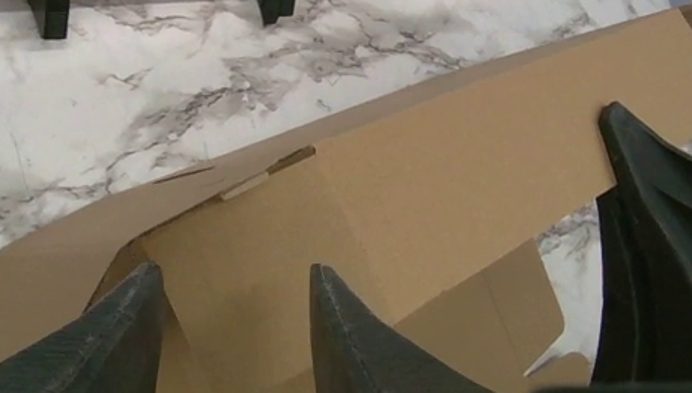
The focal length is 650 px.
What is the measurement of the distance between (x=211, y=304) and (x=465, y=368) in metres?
0.338

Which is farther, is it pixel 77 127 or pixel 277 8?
pixel 277 8

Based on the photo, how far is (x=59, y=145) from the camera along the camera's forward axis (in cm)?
33.9

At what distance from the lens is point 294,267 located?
191 millimetres

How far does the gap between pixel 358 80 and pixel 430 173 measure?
10.70 inches

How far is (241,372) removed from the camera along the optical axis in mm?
184

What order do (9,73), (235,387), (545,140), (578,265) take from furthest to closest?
1. (578,265)
2. (9,73)
3. (545,140)
4. (235,387)

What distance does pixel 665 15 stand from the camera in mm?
347

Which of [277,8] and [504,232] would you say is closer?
[504,232]

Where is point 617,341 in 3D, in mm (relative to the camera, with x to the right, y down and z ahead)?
(107, 58, 274)

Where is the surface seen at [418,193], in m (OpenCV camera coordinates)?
(0.023, -0.001, 0.214)

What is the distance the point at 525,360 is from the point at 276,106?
0.279m

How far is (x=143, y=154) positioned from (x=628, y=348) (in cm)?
26.2

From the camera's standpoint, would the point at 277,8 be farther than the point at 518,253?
No

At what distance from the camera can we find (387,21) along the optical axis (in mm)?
509

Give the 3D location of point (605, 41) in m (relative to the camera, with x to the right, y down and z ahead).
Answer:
(0.115, -0.069, 0.307)

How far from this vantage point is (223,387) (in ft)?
0.596

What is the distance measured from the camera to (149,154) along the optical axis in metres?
0.370

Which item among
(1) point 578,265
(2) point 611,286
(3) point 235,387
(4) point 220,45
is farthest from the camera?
(1) point 578,265

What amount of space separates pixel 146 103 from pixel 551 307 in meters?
0.366

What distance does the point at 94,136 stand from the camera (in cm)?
35.2

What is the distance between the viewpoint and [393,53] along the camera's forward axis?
1.663 feet
